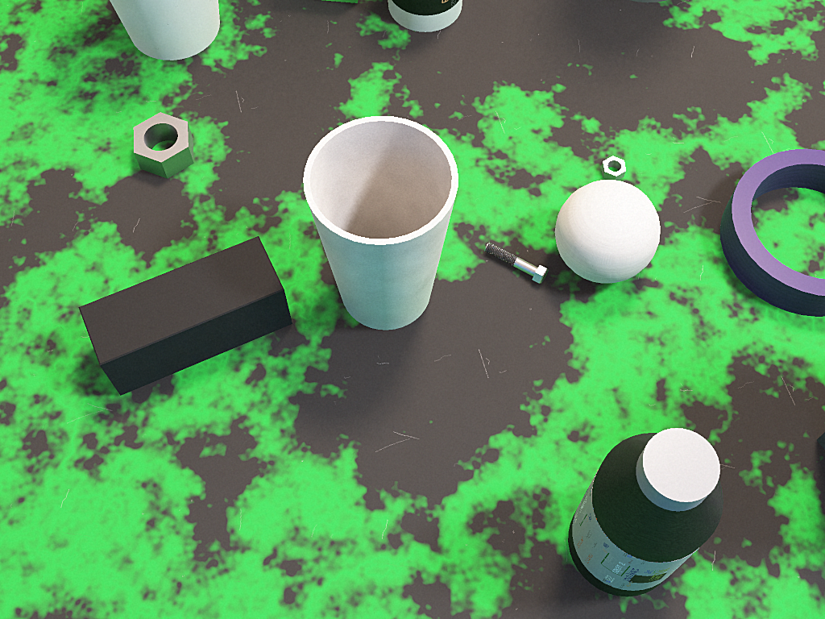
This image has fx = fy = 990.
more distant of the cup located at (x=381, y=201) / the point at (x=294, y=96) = the point at (x=294, y=96)
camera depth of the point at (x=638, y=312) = 55.6 cm
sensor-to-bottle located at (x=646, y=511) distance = 39.9 cm
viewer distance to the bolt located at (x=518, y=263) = 56.2 cm
